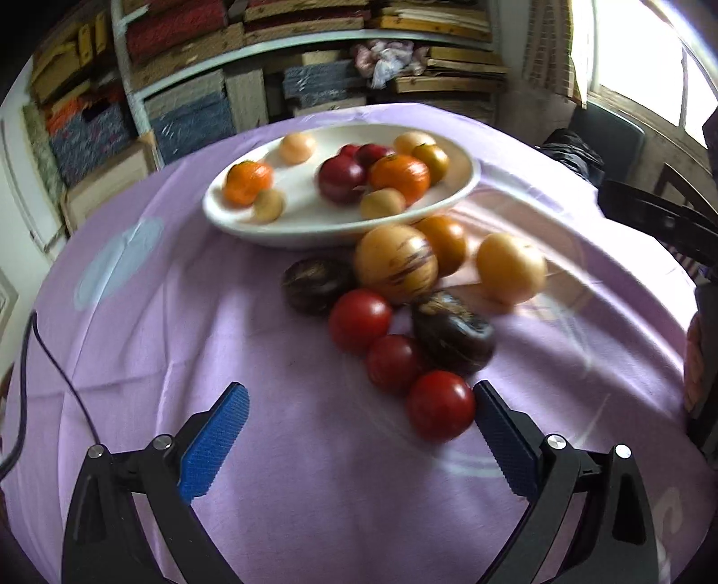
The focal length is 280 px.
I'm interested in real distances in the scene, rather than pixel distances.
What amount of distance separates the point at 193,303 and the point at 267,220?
8.6cm

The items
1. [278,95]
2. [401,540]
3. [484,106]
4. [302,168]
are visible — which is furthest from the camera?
[484,106]

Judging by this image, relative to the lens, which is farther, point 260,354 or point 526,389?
point 260,354

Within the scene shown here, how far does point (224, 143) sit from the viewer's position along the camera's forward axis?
47.1cm

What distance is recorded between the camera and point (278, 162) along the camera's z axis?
11.38 inches

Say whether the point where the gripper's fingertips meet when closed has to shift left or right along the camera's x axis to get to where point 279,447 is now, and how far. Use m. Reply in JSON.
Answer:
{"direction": "left", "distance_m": 0.037}

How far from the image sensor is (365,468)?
4.13 inches

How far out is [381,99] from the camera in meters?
1.086

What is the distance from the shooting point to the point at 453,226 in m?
0.152

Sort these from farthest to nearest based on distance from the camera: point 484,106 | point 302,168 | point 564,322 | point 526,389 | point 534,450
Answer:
1. point 484,106
2. point 302,168
3. point 564,322
4. point 526,389
5. point 534,450

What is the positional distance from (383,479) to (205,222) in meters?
0.276

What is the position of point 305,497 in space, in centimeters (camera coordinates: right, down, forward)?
(-2.4, 8.4, 9.7)

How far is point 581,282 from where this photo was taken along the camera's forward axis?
0.154 meters

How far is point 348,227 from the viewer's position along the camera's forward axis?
14.9 cm

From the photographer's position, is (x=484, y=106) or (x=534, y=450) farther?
(x=484, y=106)

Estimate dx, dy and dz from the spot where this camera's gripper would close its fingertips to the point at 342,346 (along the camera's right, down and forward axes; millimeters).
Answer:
(-8, -15, 1)

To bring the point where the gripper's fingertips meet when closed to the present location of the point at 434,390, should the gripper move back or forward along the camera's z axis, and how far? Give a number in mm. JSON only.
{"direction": "back", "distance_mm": 32}

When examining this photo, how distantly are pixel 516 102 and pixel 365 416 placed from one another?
179.2 cm

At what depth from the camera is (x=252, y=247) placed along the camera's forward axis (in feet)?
0.673

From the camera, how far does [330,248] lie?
18.4 centimetres

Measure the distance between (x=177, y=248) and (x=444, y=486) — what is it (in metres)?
0.282

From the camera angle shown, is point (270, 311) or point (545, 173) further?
point (545, 173)

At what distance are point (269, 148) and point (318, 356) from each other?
27.6 cm

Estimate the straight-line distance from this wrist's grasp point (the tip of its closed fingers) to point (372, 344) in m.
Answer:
0.018

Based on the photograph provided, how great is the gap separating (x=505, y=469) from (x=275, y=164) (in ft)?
1.129

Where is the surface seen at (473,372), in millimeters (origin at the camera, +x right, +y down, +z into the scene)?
(52, 31, 117)

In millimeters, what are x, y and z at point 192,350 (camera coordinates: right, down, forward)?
(-105, 28, 148)
